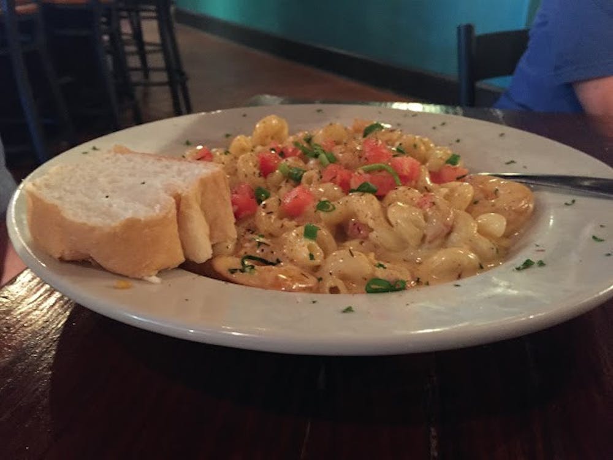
longest side of the diced tomato at (375,180) (m) = 0.023
nearer to lens (the diced tomato at (375,180) / the shrimp at (265,275)) = shrimp
the bread crust at (137,235) distance from lens (m) = 0.384
